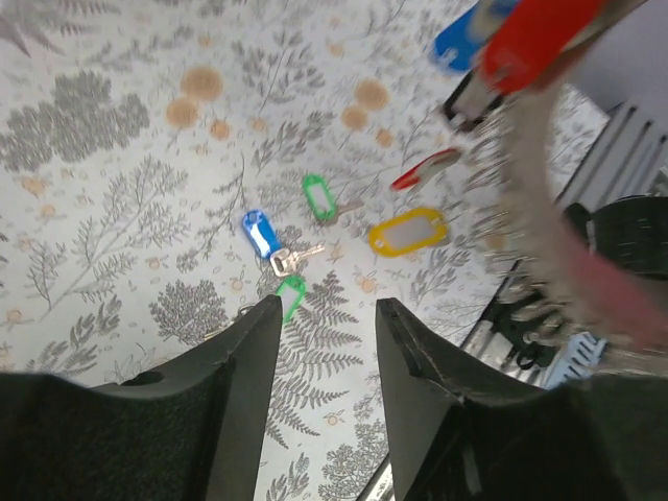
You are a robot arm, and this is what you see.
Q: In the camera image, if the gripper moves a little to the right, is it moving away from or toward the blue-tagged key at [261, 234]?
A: away from
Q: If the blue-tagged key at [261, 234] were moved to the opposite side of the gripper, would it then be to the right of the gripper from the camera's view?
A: yes
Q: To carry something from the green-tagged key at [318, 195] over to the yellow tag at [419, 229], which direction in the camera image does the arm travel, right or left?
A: right
